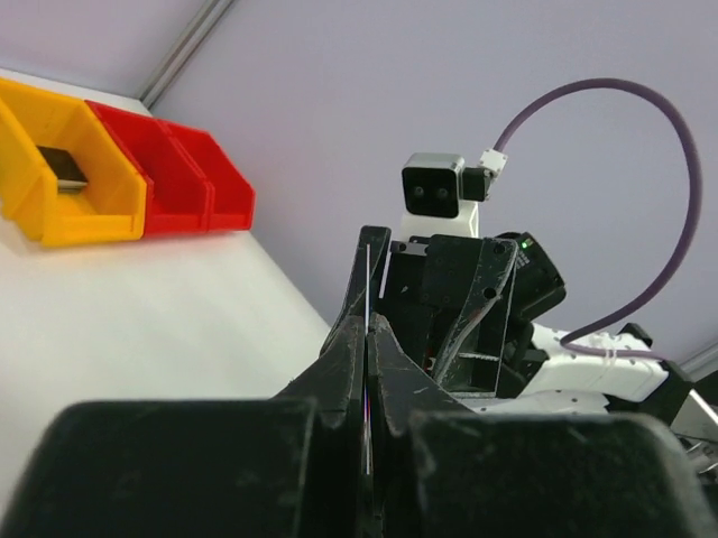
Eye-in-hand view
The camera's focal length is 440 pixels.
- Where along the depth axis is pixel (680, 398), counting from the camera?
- It's roughly 0.477 m from the lens.
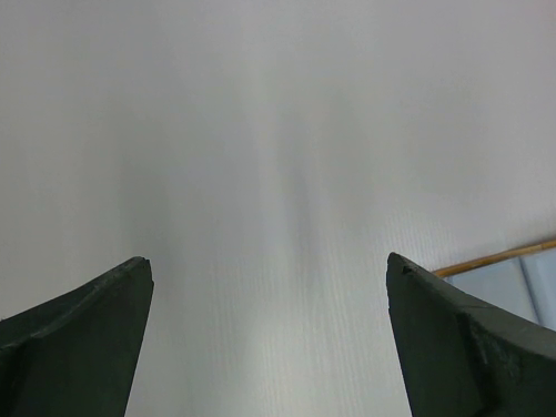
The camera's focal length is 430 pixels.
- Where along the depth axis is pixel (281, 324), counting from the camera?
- It's roughly 0.341 m from the lens.
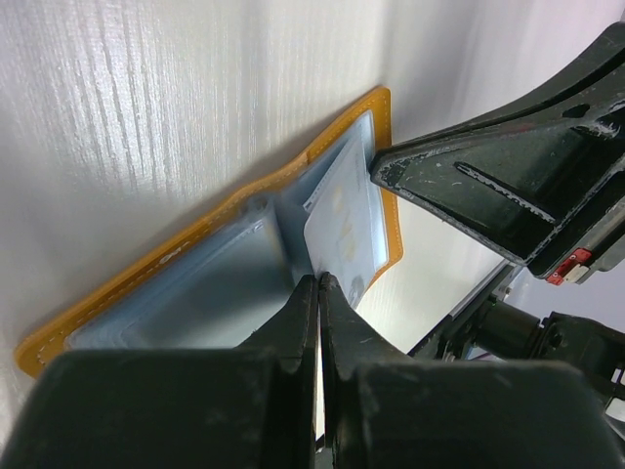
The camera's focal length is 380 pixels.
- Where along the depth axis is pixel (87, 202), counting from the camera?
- It's roughly 0.092 m from the lens.
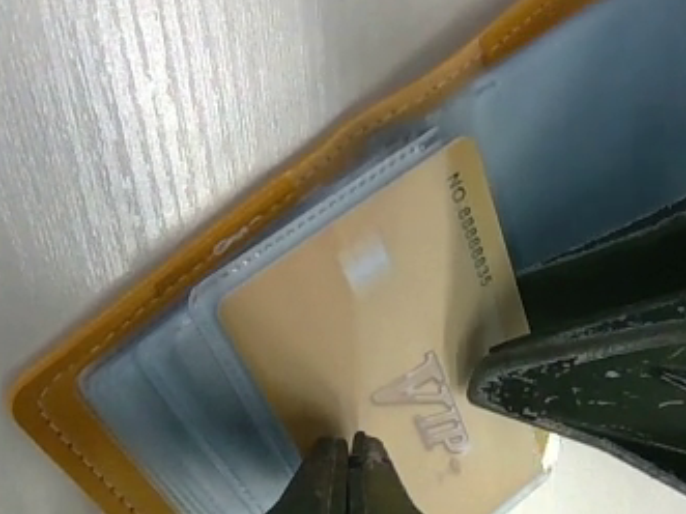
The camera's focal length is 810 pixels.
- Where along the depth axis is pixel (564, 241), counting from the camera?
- It's roughly 0.174 m from the lens.
